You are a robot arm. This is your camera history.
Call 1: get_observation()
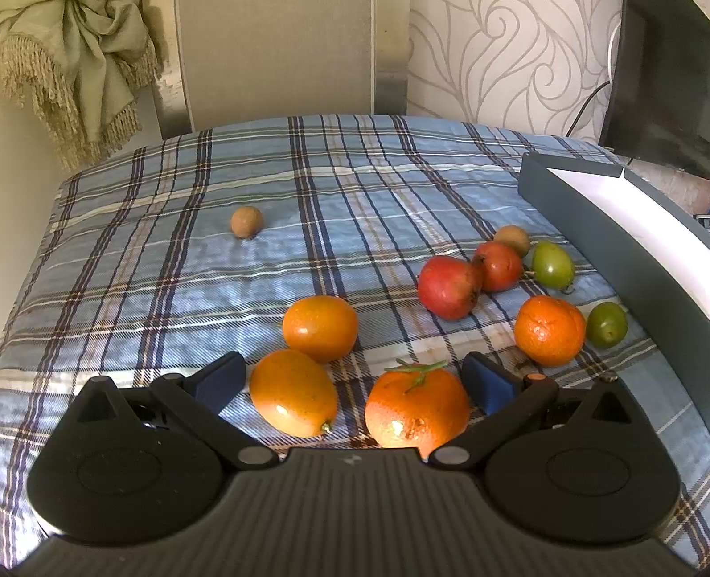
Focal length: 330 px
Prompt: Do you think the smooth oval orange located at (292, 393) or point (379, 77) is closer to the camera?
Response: Closer: the smooth oval orange located at (292, 393)

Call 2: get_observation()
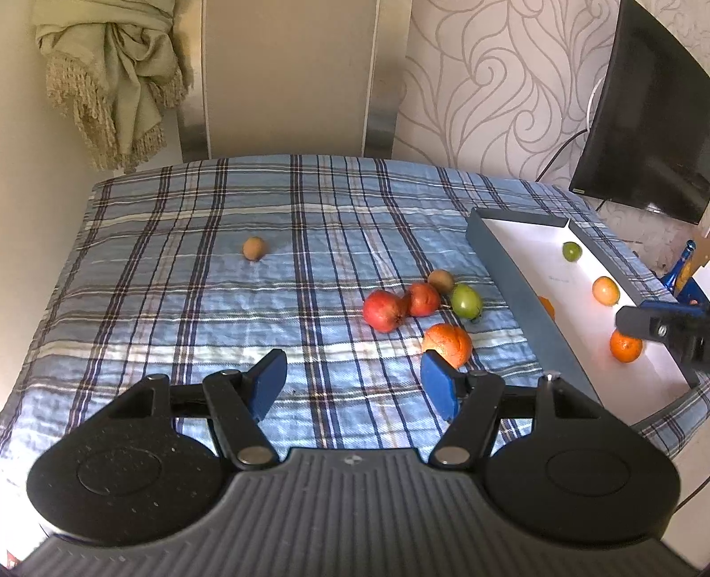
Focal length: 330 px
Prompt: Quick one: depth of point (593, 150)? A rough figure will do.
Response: 22 in or so.

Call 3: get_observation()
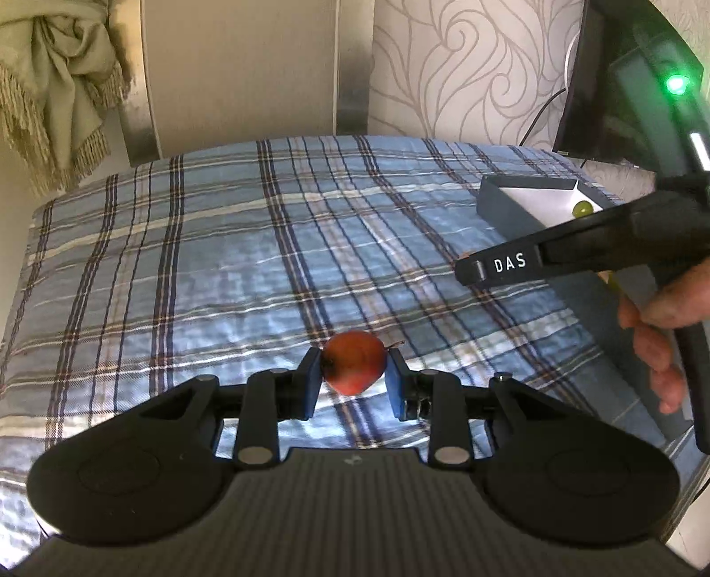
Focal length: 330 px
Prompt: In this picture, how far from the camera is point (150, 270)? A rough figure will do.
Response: The camera is 10 in from point (150, 270).

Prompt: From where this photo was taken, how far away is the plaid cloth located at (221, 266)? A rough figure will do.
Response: Estimated at 10 in.

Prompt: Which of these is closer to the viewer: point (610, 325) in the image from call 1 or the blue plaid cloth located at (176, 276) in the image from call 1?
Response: Point (610, 325) in the image from call 1, it seems.

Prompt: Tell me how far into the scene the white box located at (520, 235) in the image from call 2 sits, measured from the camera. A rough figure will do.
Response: Around 16 in.

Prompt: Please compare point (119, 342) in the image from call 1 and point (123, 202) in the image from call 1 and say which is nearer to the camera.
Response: Point (119, 342) in the image from call 1 is nearer.

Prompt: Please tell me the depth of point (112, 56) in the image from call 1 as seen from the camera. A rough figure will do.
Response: It's 10 in away.

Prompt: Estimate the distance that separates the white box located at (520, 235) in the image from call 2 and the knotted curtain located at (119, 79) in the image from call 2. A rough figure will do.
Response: It comes to 24 in.

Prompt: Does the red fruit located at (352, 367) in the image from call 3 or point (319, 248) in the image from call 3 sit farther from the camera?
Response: Point (319, 248) in the image from call 3.

